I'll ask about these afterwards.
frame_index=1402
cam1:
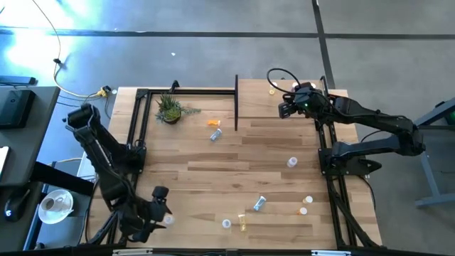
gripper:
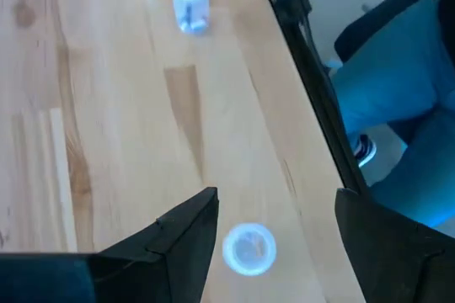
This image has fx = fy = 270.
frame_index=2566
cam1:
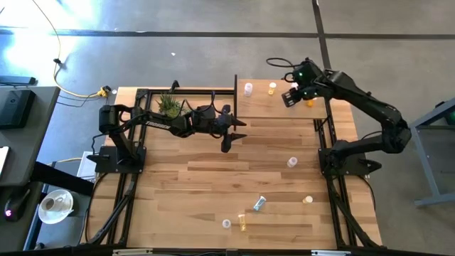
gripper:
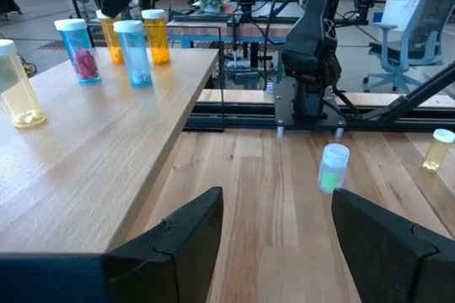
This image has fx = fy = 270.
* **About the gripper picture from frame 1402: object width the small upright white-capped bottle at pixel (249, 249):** 4.3 cm
